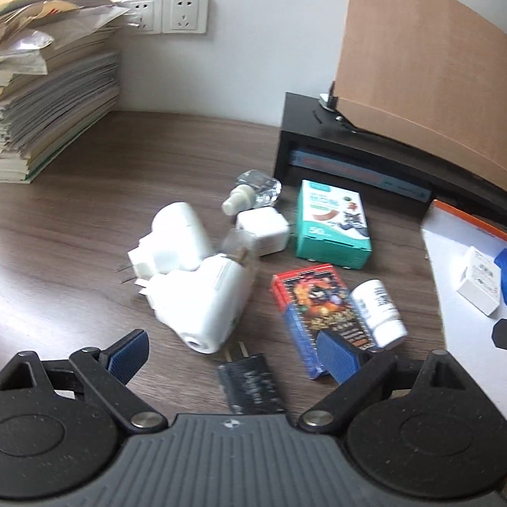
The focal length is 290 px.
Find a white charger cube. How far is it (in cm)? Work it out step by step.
Location: (266, 224)
Edge pixels: (249, 210), (282, 249)
Size in pixels = √((282 - 249)² + (249 - 210)²) = 51 px
Physical size ≈ 5.0 cm
Depth = focal length × physical size / size in pixels = 290 × 5.0 / 51 = 28.4 cm
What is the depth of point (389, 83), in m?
0.299
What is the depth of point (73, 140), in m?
0.423
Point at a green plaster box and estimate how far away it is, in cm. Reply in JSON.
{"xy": [331, 227], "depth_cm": 27.4}
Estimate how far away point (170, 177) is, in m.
0.361
